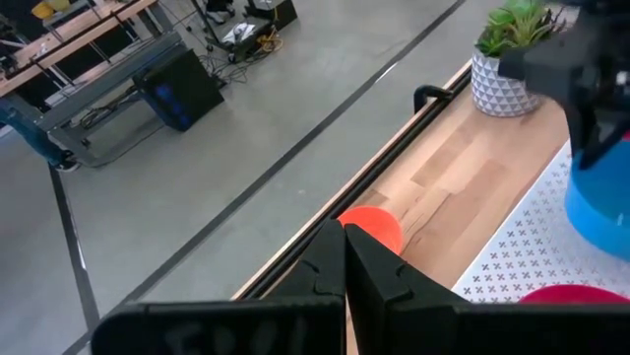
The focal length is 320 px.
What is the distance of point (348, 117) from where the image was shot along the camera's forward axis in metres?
2.092

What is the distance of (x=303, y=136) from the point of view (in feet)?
6.933

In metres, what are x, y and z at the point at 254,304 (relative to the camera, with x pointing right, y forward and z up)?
(-0.007, 0.036, -0.014)

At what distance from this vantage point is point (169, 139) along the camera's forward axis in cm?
259.6

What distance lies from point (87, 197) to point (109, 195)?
0.814 ft

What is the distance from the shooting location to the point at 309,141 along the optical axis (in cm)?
206.6

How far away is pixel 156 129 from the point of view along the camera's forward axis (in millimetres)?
2765

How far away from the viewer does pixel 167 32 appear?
2.509m

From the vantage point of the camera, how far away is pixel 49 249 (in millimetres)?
2181

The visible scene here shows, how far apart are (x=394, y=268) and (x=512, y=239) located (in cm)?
32.4

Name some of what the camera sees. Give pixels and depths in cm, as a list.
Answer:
- blue bowl (596, 201): 27.1 cm

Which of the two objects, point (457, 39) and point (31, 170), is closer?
point (457, 39)

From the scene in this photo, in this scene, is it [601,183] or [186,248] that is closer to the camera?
[601,183]

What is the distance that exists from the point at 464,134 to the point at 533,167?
133 mm

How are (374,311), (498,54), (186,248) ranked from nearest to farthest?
(374,311)
(498,54)
(186,248)

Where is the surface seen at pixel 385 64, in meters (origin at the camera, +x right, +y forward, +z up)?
(0.503, 2.365, 0.863)

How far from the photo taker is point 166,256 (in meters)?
1.810

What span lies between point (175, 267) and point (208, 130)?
3.803ft
